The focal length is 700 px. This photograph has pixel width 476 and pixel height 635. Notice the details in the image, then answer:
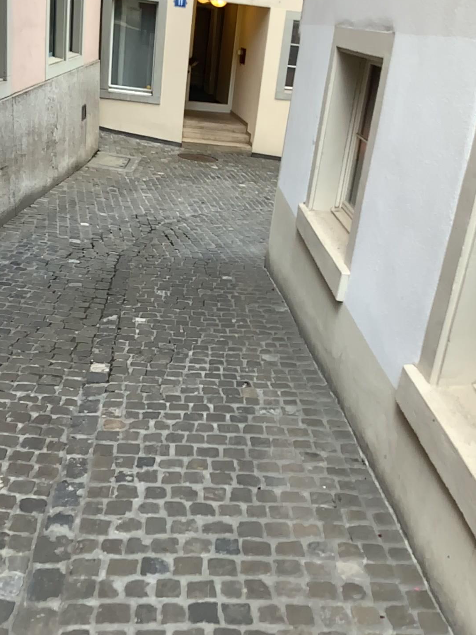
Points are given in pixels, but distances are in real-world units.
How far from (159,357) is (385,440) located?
1584 mm

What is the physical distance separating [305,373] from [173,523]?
1610 mm

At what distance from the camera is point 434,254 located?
2.55m

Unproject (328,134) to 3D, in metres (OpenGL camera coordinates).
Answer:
(0.62, 1.25, -4.74)

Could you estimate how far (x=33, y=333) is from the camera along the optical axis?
4.17 metres

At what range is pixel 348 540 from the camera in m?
2.55

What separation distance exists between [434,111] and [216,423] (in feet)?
5.53

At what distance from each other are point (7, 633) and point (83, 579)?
29 centimetres

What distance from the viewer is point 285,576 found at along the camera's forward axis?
2.35 m

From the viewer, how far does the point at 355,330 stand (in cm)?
343

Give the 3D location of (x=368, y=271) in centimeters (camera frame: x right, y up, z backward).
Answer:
(62, 22, -330)

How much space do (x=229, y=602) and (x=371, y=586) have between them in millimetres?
477

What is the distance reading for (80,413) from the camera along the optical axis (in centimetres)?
329

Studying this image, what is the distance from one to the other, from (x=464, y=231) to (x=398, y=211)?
2.14 feet

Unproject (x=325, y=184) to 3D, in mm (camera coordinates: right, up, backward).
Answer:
(612, 927, -4843)

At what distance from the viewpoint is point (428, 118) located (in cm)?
270

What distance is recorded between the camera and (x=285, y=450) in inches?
123

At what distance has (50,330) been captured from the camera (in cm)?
424
